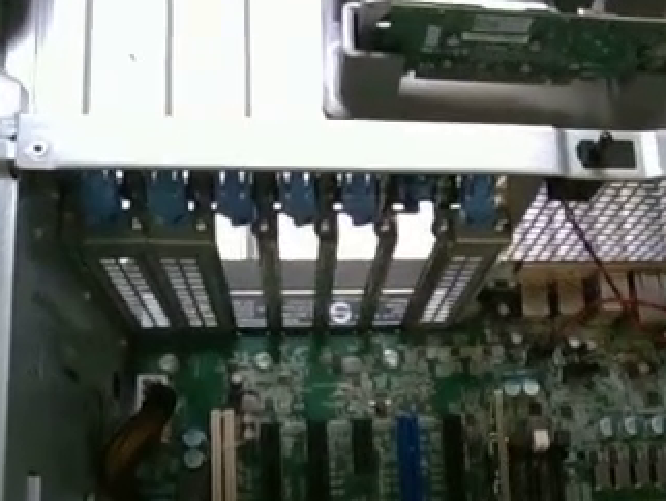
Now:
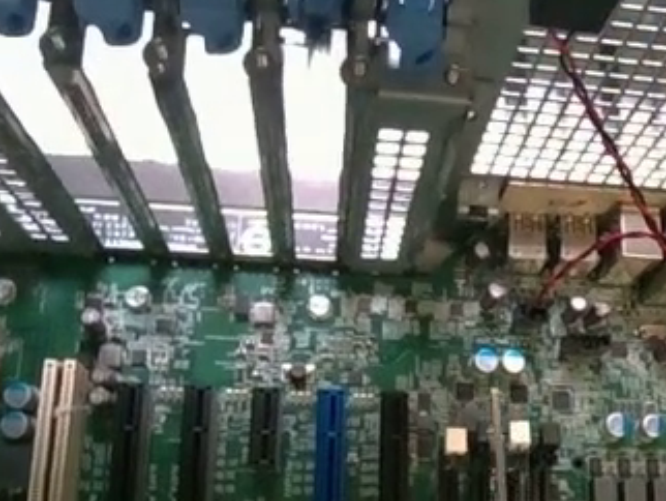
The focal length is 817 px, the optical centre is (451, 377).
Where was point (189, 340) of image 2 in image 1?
[302, 389]
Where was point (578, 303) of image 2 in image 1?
[573, 342]
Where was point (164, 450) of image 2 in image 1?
[293, 468]
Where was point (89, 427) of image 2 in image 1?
[241, 455]
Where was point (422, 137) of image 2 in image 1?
[478, 259]
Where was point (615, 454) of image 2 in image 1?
[606, 447]
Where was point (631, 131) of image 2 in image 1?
[606, 233]
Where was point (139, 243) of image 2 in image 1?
[264, 323]
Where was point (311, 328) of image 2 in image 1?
[386, 373]
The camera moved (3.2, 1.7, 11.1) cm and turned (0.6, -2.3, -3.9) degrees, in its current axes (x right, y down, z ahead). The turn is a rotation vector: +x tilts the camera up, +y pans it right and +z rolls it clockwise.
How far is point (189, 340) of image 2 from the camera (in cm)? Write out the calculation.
Match in image 1: (302, 389)
Lens distortion: small
With the camera's turn undone = (302, 389) rotated by (-0.6, 2.3, 3.9) degrees = (335, 388)
Disparity in x = 335 - 189 = 146 px
Pixels from centre = 335 - 451 = -116 px
Depth = (focal length * move right - pixels from centre * move ahead) / disparity = (817 * 3.2 - (-116) * 11.1) / 146 = (2614.4 - (-1287.6)) / 146 = 3902 / 146 = 26.7 cm
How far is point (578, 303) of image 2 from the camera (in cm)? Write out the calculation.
Match in image 1: (573, 342)
Lens distortion: small
With the camera's turn undone = (573, 342) rotated by (-0.6, 2.3, 3.9) degrees = (609, 360)
Disparity in y = 360 - 303 = 57 px
Pixels from centre = 360 - 377 = -17 px
Depth = (focal length * move down - pixels from centre * move ahead) / disparity = (817 * 1.7 - (-17) * 11.1) / 57 = (1388.9 - (-188.7)) / 57 = 1577.6 / 57 = 27.7 cm
